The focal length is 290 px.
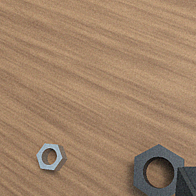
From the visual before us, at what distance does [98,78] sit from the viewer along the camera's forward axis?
234 millimetres

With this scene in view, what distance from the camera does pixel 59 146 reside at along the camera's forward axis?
0.218m

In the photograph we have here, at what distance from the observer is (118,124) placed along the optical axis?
0.218m

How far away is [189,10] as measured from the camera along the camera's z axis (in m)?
0.227

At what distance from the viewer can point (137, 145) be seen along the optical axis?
0.209 meters

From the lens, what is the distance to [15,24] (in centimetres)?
27.5

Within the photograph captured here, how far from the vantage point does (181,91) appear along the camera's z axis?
21.1cm
